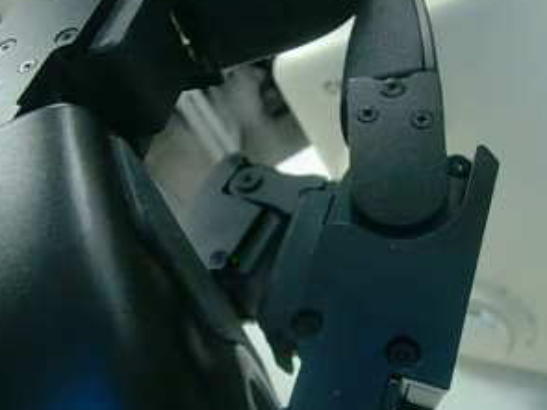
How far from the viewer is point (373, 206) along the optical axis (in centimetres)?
8.0

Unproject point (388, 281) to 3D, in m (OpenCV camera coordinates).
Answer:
(0.016, 0.011, 0.076)

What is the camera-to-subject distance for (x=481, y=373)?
0.23 metres

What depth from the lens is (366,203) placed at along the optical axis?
0.264 feet

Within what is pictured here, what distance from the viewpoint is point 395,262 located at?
7.6 cm

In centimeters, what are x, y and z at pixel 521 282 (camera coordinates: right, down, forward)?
(8.3, 2.6, 18.0)

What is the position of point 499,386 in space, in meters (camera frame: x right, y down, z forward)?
(0.095, 0.076, 0.222)

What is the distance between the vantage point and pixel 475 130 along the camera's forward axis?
0.526 ft

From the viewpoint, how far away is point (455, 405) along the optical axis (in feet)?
0.74

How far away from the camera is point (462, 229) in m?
0.08

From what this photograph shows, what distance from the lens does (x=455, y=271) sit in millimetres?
75

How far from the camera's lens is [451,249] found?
7.7cm
